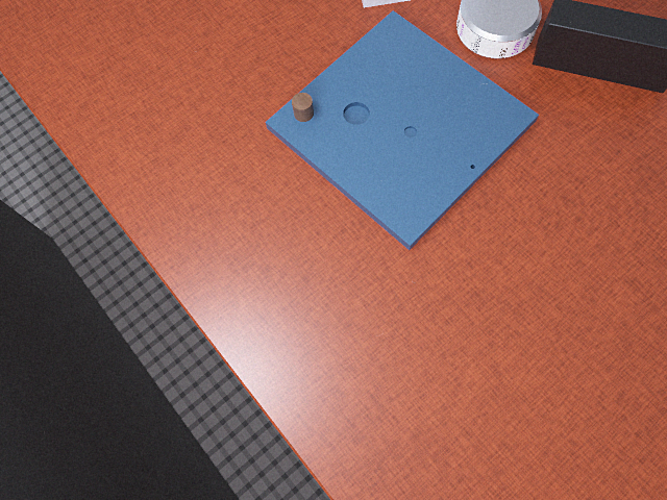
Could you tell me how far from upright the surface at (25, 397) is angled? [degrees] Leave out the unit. 0
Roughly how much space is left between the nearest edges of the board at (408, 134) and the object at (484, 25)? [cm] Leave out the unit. 2.2
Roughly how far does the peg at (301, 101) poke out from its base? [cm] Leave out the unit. 2.2
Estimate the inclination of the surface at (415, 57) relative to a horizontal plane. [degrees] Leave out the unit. 0
